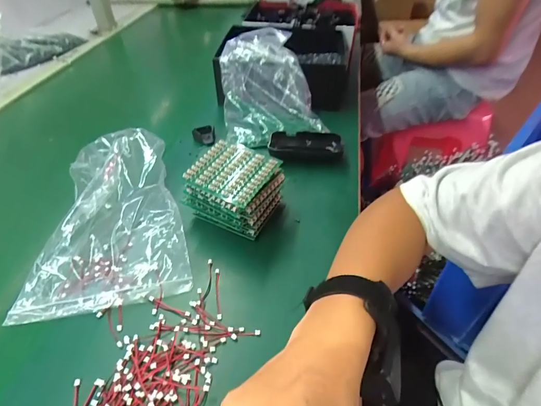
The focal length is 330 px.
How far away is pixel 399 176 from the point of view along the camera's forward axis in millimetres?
985

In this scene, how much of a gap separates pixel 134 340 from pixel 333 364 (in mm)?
199

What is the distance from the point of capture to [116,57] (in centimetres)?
112.6

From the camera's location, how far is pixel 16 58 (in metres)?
0.83

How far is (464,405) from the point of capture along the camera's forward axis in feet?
1.24

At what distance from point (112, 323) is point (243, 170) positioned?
0.671 ft

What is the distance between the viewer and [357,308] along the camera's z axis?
23.8cm

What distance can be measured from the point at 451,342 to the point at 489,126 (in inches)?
33.06

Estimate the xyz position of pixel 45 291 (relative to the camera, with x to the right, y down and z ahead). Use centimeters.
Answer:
(-23.5, 9.3, 34.7)

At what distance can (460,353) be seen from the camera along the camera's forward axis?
677 millimetres

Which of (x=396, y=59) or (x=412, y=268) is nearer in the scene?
(x=412, y=268)

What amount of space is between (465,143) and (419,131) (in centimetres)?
20.1

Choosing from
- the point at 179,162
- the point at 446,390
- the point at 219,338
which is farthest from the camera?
the point at 179,162

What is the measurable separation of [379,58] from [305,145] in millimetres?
985

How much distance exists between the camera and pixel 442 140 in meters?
1.22

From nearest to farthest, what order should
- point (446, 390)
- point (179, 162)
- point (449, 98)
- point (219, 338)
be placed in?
point (219, 338) → point (446, 390) → point (179, 162) → point (449, 98)

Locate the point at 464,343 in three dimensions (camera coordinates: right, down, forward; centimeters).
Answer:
(38.3, 27.7, 66.0)

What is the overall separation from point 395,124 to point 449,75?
21.1 cm

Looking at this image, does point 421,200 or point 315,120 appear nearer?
point 421,200

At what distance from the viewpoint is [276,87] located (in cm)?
56.0

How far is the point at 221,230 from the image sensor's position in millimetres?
404

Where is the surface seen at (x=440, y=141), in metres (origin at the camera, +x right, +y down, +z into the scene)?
(0.630, -0.228, 1.237)

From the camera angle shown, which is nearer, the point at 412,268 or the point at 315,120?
the point at 412,268
